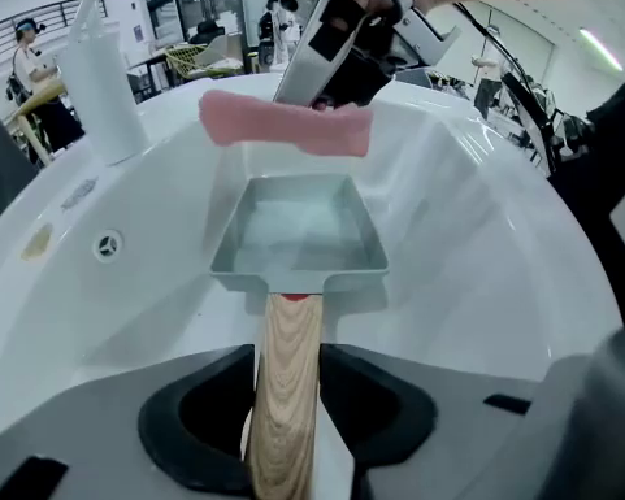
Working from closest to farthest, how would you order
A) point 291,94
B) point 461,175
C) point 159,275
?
point 291,94
point 159,275
point 461,175

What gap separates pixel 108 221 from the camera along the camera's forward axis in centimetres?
11.0

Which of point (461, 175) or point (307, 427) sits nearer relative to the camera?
point (307, 427)

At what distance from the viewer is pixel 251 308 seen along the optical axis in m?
0.206

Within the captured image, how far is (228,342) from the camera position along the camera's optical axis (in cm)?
18.0

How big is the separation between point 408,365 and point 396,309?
0.160m

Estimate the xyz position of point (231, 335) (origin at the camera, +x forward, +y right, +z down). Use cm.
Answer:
(18.5, -8.3, 9.1)

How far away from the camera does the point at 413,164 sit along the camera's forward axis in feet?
0.909

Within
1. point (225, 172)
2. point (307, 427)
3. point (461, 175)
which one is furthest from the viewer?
point (225, 172)

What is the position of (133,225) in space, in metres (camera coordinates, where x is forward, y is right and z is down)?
(0.134, -0.160, -0.023)

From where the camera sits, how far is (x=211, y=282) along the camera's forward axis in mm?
221

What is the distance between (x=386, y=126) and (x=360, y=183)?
0.334 feet

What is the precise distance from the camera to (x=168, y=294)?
17.6cm

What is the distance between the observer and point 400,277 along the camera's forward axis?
23.6 centimetres

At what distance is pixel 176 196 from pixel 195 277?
0.100 meters

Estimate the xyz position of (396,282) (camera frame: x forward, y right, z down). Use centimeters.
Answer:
(23.3, 10.4, 4.0)

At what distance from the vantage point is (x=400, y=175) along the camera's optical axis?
301 mm

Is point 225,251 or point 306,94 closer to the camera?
point 306,94

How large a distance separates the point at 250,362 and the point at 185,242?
17.9 cm

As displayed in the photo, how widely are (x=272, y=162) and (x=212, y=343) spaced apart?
0.295m

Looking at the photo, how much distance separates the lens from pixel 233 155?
0.905 feet

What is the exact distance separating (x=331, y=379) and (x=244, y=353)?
0.043 metres

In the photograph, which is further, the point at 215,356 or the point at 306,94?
the point at 306,94
